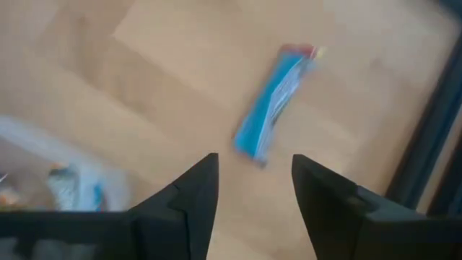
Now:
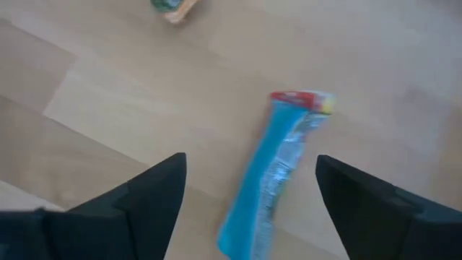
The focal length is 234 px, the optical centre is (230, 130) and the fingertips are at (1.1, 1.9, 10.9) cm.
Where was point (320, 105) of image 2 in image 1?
[316, 53]
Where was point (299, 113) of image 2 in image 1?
[301, 56]
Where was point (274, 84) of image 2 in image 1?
[283, 38]
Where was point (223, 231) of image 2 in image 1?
[240, 132]
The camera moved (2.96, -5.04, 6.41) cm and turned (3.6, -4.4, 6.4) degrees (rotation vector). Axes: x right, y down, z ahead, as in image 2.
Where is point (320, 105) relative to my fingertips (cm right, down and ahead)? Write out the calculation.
Same point in image 1: (316, 53)
Lens distortion: small
Corrected for the turn = (316, 53) rotated by (-3.6, 4.4, -6.4) degrees = (326, 57)
Shift in y = 57 - 105 = -48 px
Pixels from centre = 57 - 130 = -73 px
Depth = (focal length * move down - pixels from centre * move ahead) / shift = (234 * (-5.04) - (-73) * 6.41) / (-48) = (-1179.36 - (-467.93)) / (-48) = -711.43 / (-48) = 14.8 cm
Right of the camera = (x - centre x) * depth / focal length = (320 - 230) * 14.8 / 234 = 5.7 cm
Down from the camera = (y - centre y) * depth / focal length = (105 - 130) * 14.8 / 234 = -1.6 cm
Offset = (right, down, depth) - fingertips = (5.7, -1.6, 14.8) - (1.1, 1.9, 10.9) = (4.6, -3.5, 3.9) cm
Would closing now pinch that exact spot? no
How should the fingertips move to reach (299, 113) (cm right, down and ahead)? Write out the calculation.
Same point in image 1: (301, 56)
Lens distortion: small
Corrected for the turn = (301, 56) rotated by (-3.6, 4.4, -6.4) degrees = (311, 62)
Shift in y = 62 - 113 = -51 px
Pixels from centre = 62 - 130 = -68 px
Depth = (focal length * move down - pixels from centre * move ahead) / shift = (234 * (-5.04) - (-68) * 6.41) / (-51) = (-1179.36 - (-435.88)) / (-51) = -743.48 / (-51) = 14.6 cm
Right of the camera = (x - centre x) * depth / focal length = (299 - 230) * 14.6 / 234 = 4.3 cm
Down from the camera = (y - centre y) * depth / focal length = (113 - 130) * 14.6 / 234 = -1.1 cm
Offset = (right, down, depth) - fingertips = (4.3, -1.1, 14.6) - (1.1, 1.9, 10.9) = (3.2, -3.0, 3.7) cm
Would closing now pinch that exact spot? no
